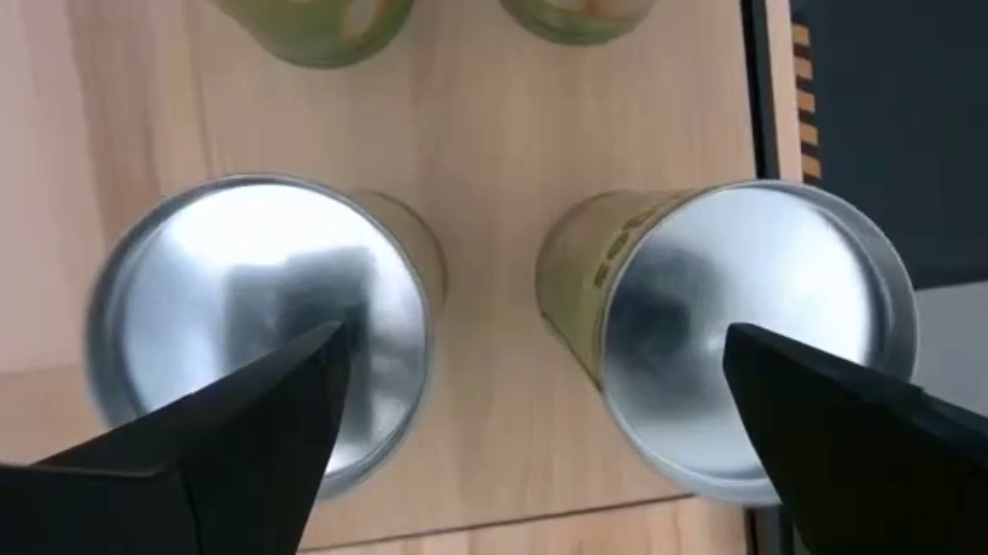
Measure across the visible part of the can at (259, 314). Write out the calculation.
Real size: about 6.5 cm
Opposite edges: (106, 262), (428, 372)
Size in pixels = sqrt((428 - 106)^2 + (372 - 262)^2) = 340 px
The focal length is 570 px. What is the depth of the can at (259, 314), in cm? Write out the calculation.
Distance = focal length * real size / size in pixels = 570 * 6.5 / 340 = 10.9 cm
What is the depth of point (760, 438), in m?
0.10
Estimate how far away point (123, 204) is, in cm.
24.7
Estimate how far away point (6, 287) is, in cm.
24.7
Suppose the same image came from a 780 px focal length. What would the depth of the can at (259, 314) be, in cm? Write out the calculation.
Distance = focal length * real size / size in pixels = 780 * 6.5 / 340 = 14.9 cm
